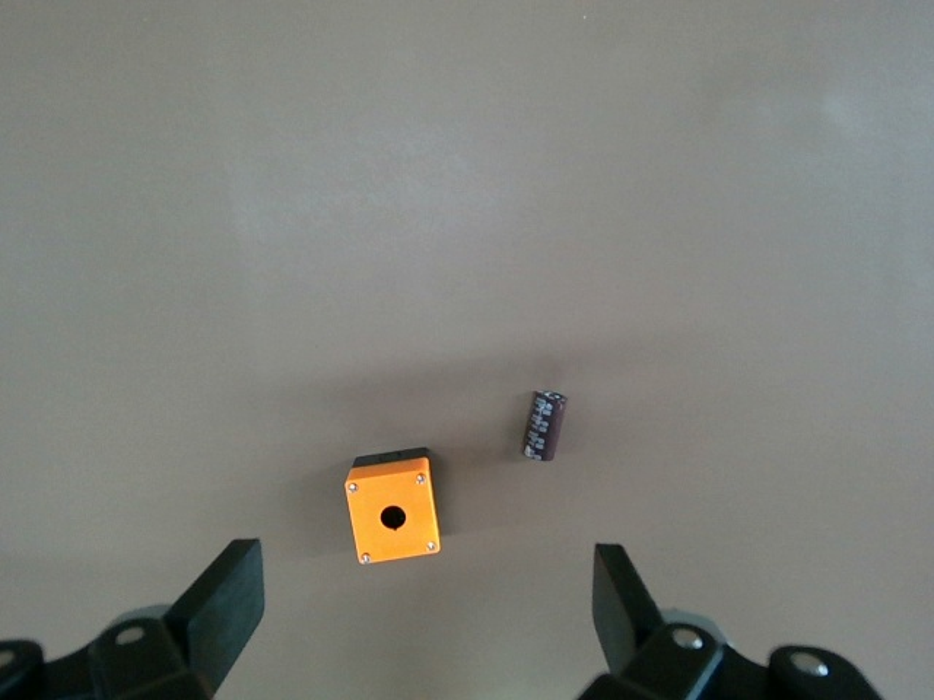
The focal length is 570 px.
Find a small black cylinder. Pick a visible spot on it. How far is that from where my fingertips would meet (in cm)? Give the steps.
Where the fingertips would meet: at (433, 557), depth ~ 16.4 cm
Small black cylinder: at (546, 416), depth ~ 52.2 cm
Forward = object depth - fingertip depth = 52.2 - 16.4 = 35.8 cm
Right of the fingertips ~ 8.1 cm
Down from the fingertips ~ -0.1 cm
Straight-line distance = sqrt(forward**2 + right**2 + down**2) = sqrt(35.8**2 + 8.1**2 + (-0.1)**2) = 36.7 cm
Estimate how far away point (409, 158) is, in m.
0.501
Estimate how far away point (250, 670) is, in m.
0.569
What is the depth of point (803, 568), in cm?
59.6
